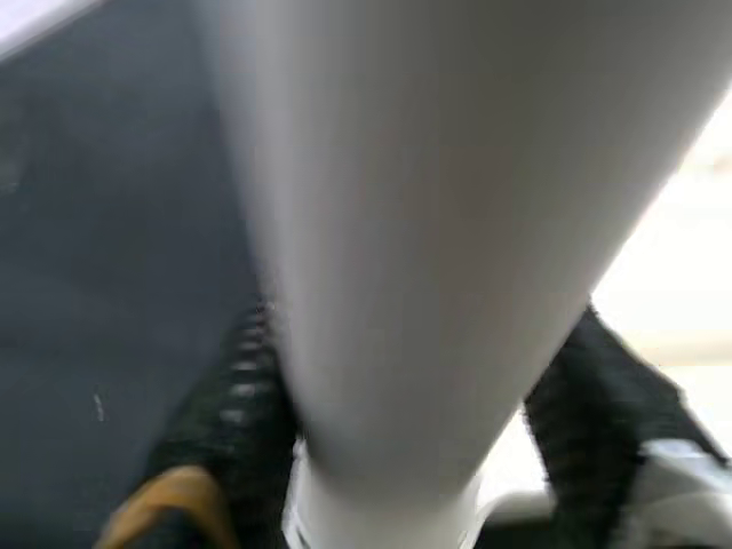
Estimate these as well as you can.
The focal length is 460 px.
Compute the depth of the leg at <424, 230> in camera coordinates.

4.8 centimeters

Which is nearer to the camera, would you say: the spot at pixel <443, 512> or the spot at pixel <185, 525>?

the spot at pixel <185, 525>

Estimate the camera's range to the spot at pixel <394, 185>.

4.6 centimeters

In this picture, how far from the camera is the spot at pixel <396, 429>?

6.0 centimeters

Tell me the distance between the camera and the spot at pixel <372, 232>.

5.0 centimeters

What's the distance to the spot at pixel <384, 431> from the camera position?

6.1 centimeters

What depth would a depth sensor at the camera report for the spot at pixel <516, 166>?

4.4 centimeters

